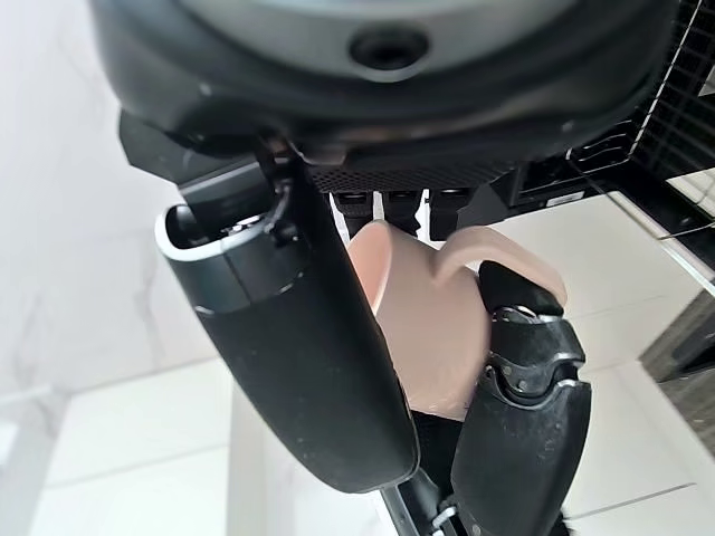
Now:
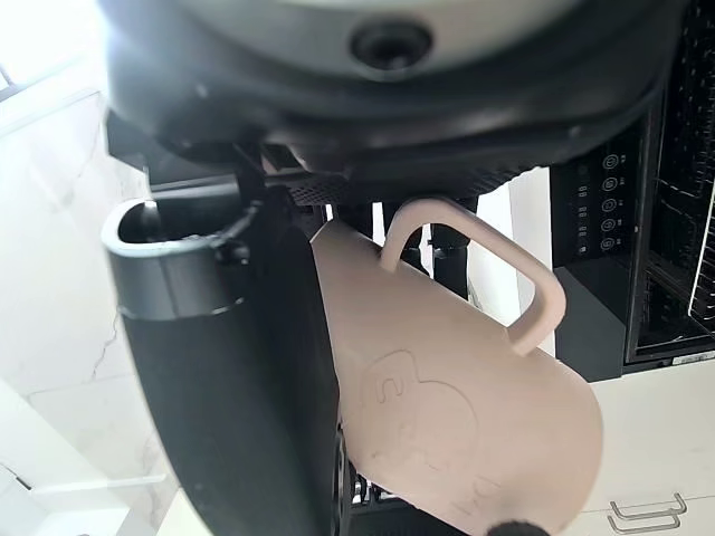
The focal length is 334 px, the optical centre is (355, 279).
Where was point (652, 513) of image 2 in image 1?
hidden
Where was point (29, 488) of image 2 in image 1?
out of view
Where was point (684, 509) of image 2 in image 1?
hidden
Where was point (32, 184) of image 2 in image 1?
out of view
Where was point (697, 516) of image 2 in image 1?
hidden
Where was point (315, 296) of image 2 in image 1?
moved
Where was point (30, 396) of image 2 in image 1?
out of view
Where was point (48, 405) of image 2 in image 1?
out of view
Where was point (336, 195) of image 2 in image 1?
moved
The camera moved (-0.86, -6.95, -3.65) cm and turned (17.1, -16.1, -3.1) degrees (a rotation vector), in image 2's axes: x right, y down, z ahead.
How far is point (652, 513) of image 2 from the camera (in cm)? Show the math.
In image 1: hidden, so can't triangulate
Estimated depth ≈ 62.2 cm
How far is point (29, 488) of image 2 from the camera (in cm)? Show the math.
In image 1: out of view, so can't triangulate
Estimated depth ≈ 132.7 cm
